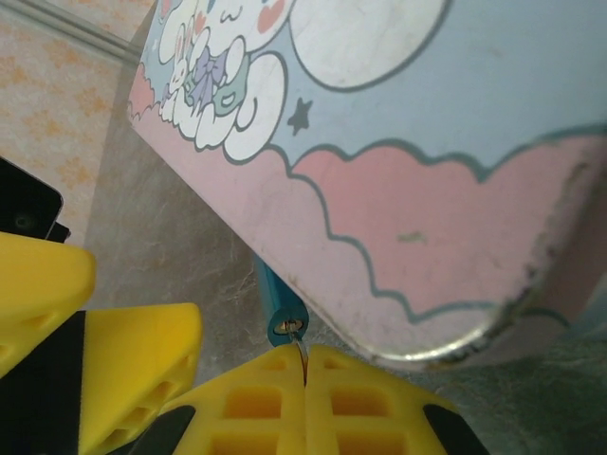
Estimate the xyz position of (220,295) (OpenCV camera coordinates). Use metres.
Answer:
(-0.051, 0.042, 0.218)

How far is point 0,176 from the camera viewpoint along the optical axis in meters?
0.16

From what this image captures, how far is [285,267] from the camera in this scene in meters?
0.05

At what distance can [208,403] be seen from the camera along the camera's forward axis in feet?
0.21

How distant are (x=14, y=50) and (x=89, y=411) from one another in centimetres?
73.8

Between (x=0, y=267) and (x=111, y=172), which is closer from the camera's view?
(x=0, y=267)

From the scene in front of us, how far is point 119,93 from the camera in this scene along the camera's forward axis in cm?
64.1

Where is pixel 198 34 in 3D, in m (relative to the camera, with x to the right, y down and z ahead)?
(-0.030, -0.052, 0.101)

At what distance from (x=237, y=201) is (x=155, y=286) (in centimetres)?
27.2

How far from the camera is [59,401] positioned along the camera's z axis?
0.14 m

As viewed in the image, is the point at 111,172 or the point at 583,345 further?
the point at 111,172

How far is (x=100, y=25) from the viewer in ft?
2.22

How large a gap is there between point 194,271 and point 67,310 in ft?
0.53

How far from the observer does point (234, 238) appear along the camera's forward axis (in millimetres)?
220

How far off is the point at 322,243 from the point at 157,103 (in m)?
0.10

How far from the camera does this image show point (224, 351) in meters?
0.20

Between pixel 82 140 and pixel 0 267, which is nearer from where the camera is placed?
pixel 0 267

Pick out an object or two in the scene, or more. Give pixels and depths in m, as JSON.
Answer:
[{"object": "key", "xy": [303, 355], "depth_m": 0.083}]
